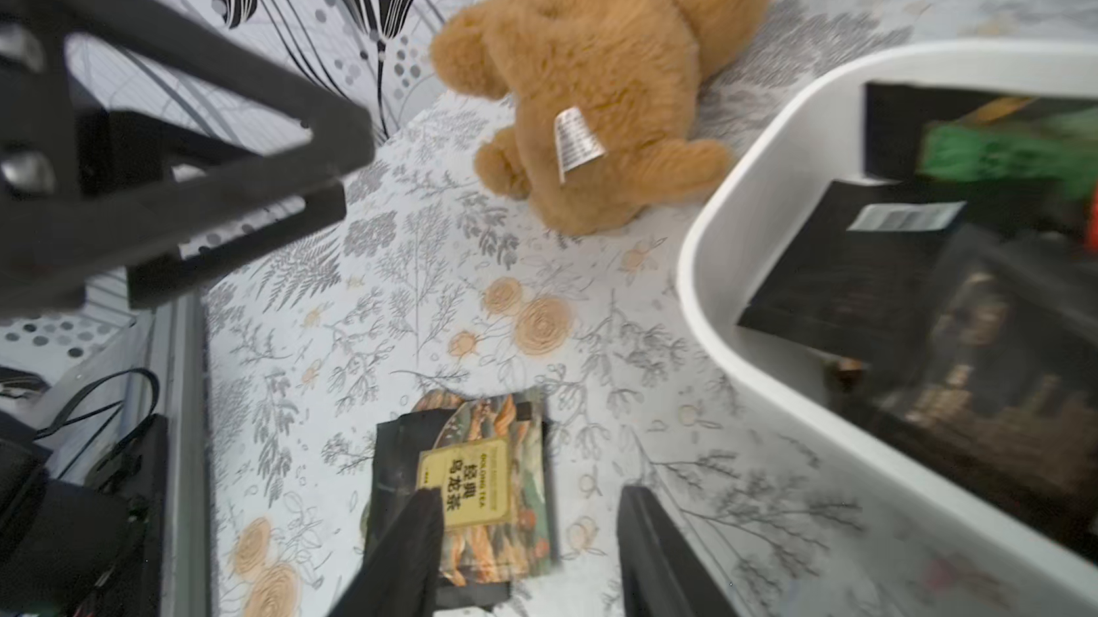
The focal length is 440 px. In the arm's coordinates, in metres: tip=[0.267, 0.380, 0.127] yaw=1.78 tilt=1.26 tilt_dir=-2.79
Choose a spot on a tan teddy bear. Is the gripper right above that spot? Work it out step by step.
Tan teddy bear: pixel (608, 44)
Spot straight below the gripper: (647, 603)
Gap right in the picture ≈ 0.039 m (measured parallel to the ground, though from here the point appears left of the landing spot)
Gap up in the picture ≈ 0.187 m
Picture right, in the arm's axes = (cos(yaw), sin(yaw)) = (cos(1.78), sin(1.78)) = (-0.208, 0.978)
Picture up, in the arm's axes = (-sin(yaw), cos(yaw)) = (-0.978, -0.208)
Move = gap right * picture right + gap up * picture up = 0.039 * (-0.208, 0.978) + 0.187 * (-0.978, -0.208) = (-0.191, -0.001) m
New position = tip + move = (0.267, 0.380) + (-0.191, -0.001) = (0.076, 0.379) m
Length of the move = sqrt((-0.191)^2 + (-0.001)^2) = 0.191 m
Lined up (within 0.02 m)? 0.191 >= 0.02, so no
